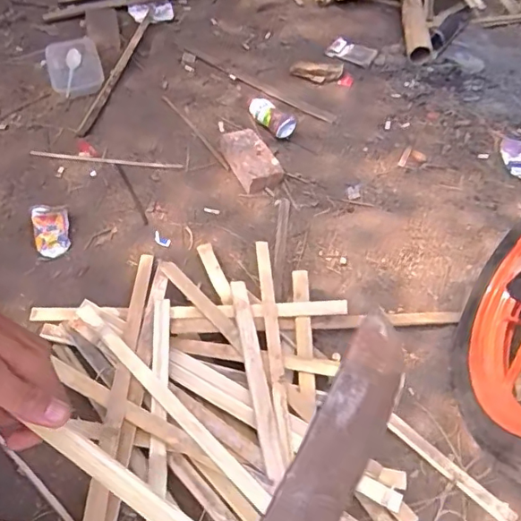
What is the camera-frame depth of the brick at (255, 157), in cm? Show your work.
Opposite edges: (233, 131), (269, 187)
Actual size across the line of sight: about 14.0 cm
Size in the image = sqrt((269 - 233)^2 + (187 - 131)^2) = 67 px
Focal length: about 520 px
Depth = focal length * actual size / size in the image = 520 * 14.0 / 67 = 108.7 cm
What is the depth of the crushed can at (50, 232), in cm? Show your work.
Opposite edges: (51, 206), (51, 259)
Actual size across the line of sight: about 9.7 cm
Size in the image = 259 - 206 = 53 px
Depth = focal length * actual size / size in the image = 520 * 9.7 / 53 = 95.2 cm
